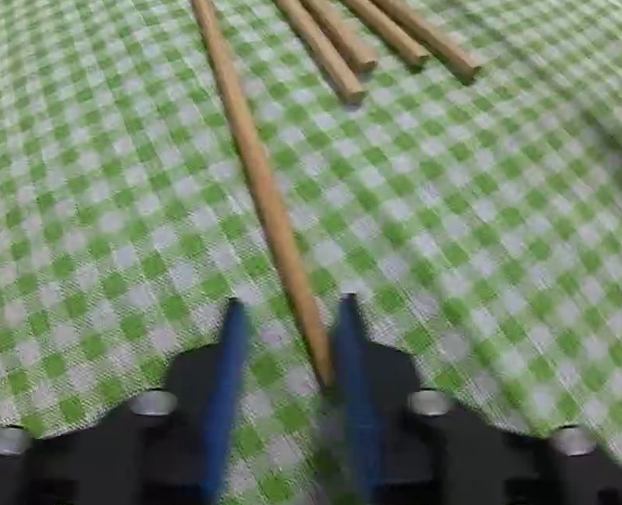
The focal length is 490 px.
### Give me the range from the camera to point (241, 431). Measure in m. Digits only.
0.118

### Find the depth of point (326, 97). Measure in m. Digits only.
0.170

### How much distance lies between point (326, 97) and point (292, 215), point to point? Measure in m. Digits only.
0.052

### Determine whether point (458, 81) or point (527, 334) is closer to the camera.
point (527, 334)

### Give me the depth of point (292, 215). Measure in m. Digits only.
0.147

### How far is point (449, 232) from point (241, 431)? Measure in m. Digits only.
0.084

